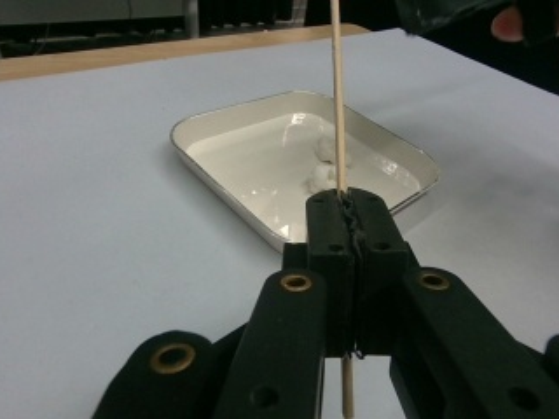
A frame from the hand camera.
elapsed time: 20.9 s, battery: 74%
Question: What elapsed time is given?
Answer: 20.9 s

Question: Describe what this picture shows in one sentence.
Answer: A black gripper holds a thin wooden stick upright in front of a shallow white tray with small white fluffy pieces in it, on a pale tabletop.

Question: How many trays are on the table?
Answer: There is one tray on the table.

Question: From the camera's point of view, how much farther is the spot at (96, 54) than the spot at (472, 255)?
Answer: 20.3cm.

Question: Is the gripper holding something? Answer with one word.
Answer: Yes

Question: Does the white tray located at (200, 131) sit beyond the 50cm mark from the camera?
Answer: No.

